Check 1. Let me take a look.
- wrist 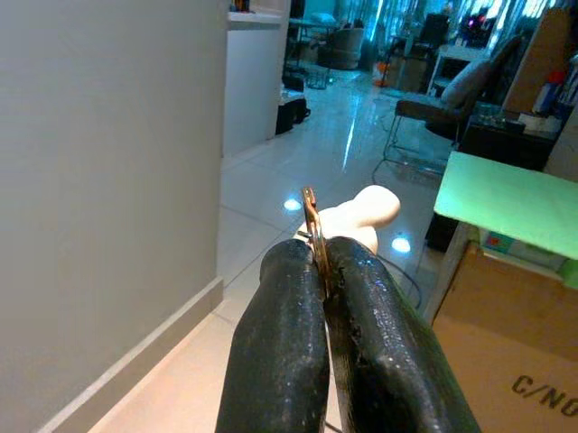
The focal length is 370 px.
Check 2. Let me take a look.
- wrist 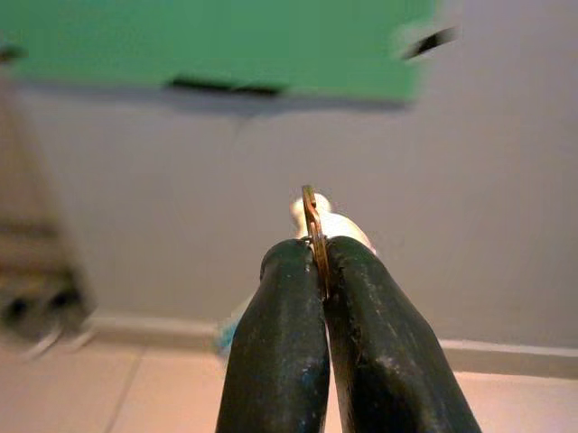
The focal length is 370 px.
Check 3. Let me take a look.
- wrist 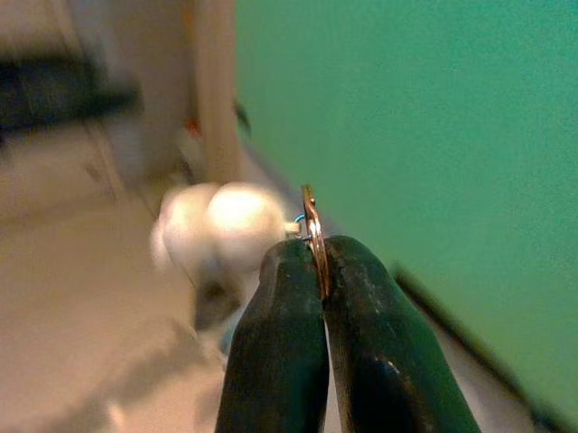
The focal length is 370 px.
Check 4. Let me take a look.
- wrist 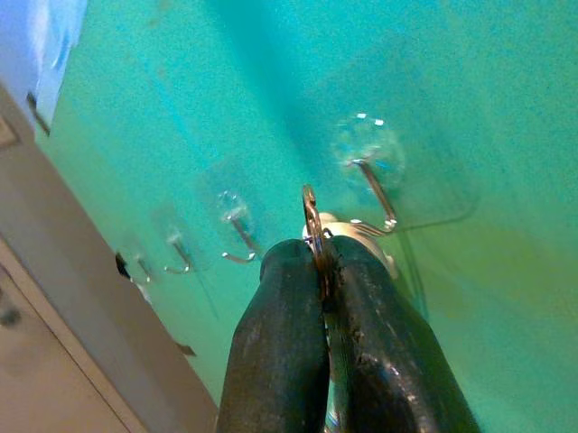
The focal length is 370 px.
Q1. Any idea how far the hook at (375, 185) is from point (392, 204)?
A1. 1.0 cm

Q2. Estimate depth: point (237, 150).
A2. 19.9 cm

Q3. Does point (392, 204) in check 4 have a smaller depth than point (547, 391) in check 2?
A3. yes

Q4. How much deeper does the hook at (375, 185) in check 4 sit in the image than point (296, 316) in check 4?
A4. 8.6 cm

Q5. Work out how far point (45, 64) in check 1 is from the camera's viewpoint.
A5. 45.1 cm

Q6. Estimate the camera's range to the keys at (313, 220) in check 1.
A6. 10.0 cm

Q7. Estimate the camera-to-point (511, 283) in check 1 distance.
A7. 59.3 cm

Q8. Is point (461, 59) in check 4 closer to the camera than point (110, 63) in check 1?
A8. yes

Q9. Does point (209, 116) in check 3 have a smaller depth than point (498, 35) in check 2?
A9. no

